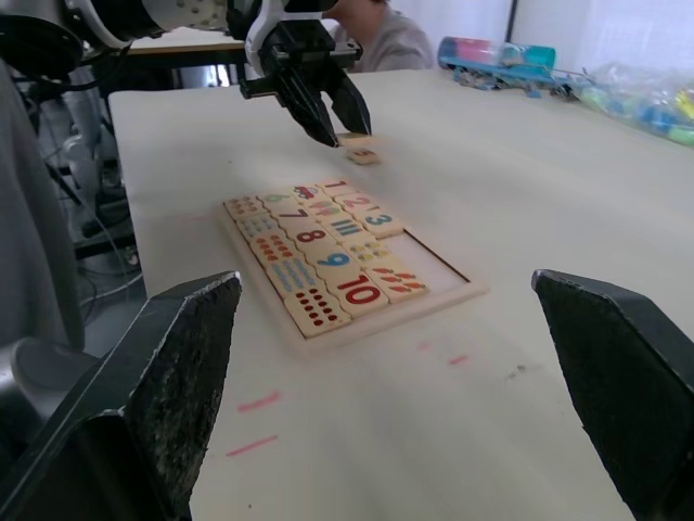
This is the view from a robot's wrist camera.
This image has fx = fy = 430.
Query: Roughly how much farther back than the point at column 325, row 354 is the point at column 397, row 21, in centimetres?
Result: 83.3 cm
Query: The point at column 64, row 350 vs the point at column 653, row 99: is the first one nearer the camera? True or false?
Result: true
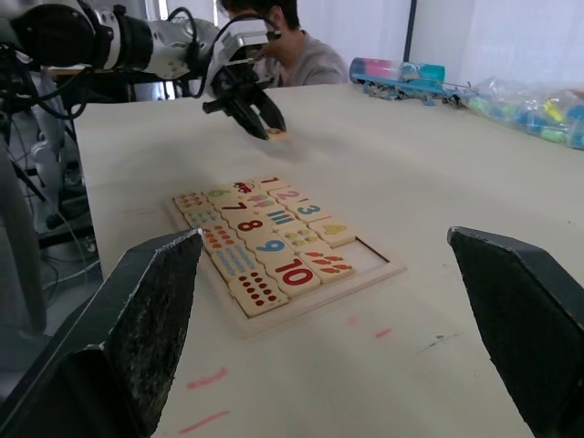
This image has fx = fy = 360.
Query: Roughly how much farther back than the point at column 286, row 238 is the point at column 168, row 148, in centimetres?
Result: 20.1 cm
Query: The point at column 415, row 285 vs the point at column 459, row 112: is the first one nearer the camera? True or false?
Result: true
